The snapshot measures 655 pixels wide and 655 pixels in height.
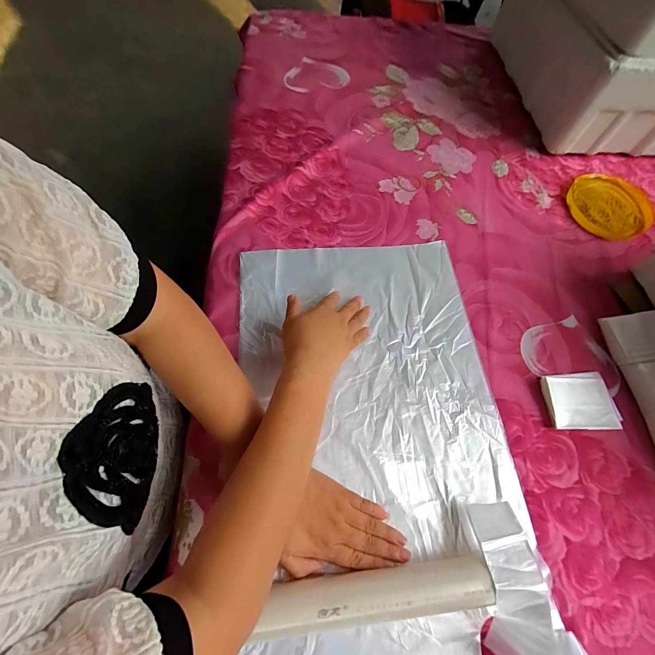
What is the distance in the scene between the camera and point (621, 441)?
16.32 inches

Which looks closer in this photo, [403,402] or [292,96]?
[403,402]

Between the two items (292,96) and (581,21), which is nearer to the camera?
(292,96)

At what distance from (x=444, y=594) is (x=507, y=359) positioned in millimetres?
278

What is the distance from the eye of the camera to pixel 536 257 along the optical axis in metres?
0.519

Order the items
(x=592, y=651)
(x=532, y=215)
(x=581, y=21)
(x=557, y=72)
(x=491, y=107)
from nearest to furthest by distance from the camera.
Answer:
(x=592, y=651), (x=532, y=215), (x=491, y=107), (x=581, y=21), (x=557, y=72)

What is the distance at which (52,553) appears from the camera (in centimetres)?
18.3

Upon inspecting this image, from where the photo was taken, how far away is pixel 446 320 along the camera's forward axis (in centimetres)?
47.2

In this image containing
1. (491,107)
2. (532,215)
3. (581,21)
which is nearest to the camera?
(532,215)

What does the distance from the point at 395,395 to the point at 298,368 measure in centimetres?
15.4

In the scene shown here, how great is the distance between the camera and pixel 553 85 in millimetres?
901

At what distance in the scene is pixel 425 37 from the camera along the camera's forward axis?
2.321 feet

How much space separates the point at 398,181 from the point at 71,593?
2.006 ft

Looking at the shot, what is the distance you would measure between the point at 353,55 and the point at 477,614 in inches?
36.15

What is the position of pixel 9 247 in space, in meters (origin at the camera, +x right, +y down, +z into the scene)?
(-0.186, -0.046, 0.200)

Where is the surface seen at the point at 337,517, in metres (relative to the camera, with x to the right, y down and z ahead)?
(0.010, 0.189, 0.342)

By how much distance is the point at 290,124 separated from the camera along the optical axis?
64.0 cm

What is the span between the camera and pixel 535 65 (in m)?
0.858

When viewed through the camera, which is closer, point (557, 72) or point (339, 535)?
point (339, 535)

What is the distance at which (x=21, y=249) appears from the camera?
0.205 meters

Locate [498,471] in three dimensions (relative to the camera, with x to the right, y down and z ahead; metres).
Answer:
(0.195, 0.164, 0.391)

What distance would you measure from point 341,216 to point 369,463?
366 mm

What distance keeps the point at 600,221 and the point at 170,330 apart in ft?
2.130
